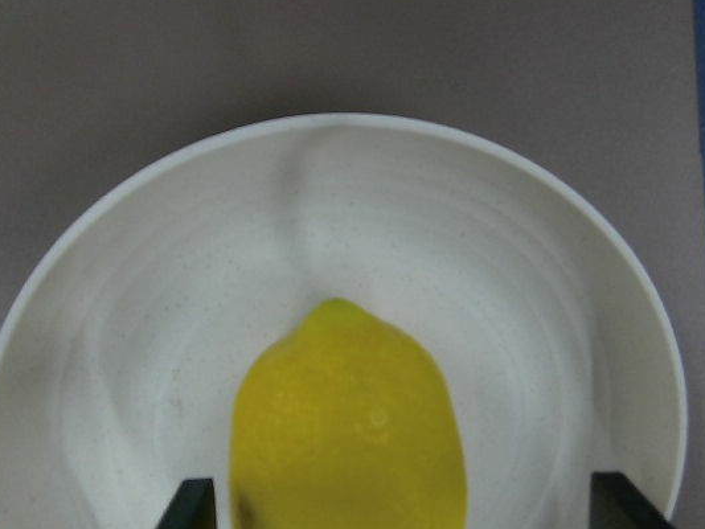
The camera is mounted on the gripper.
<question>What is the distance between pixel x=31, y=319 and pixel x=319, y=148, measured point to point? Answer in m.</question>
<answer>0.086 metres or so.</answer>
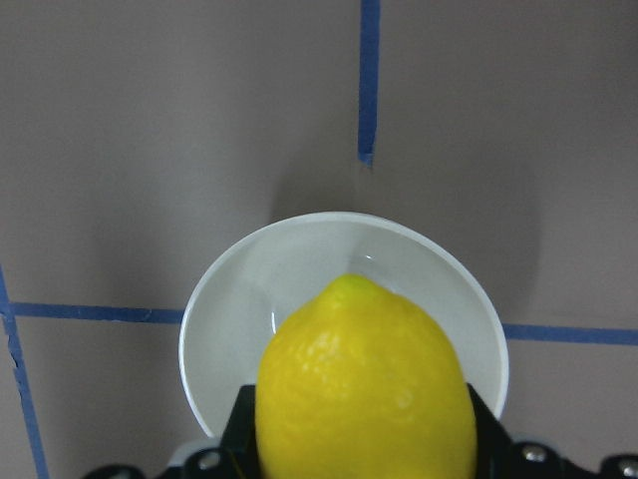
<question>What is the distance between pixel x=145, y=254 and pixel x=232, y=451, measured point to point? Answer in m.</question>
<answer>0.197 metres or so.</answer>
